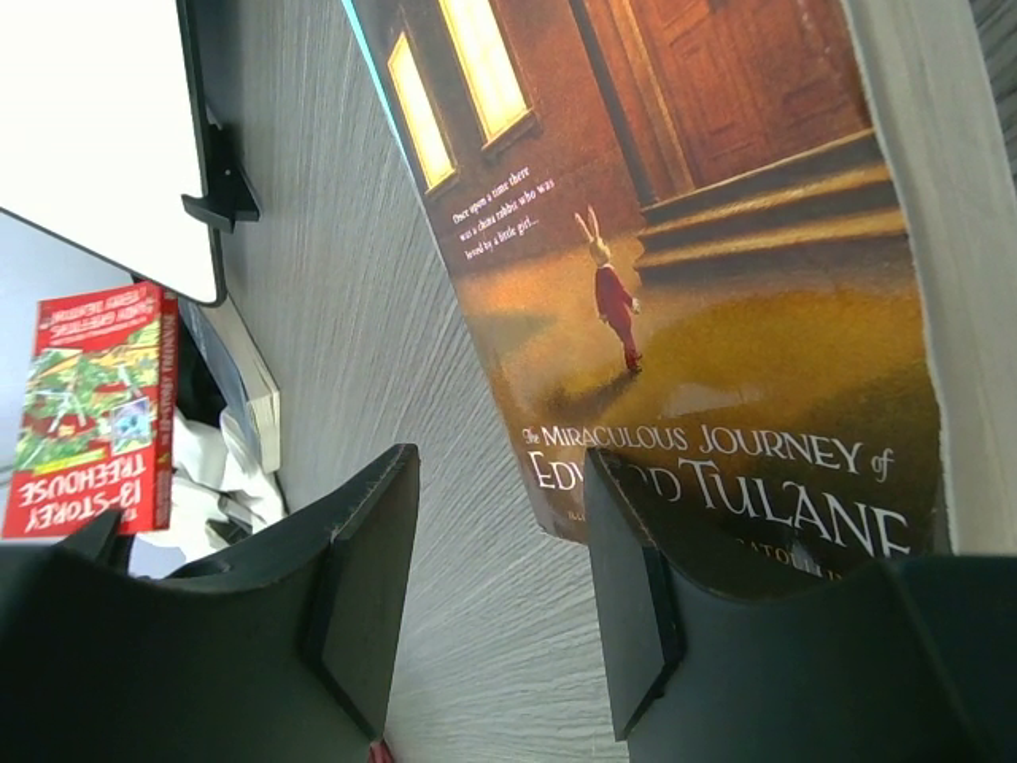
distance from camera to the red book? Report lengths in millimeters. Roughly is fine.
475
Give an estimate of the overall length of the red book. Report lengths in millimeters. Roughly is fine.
184
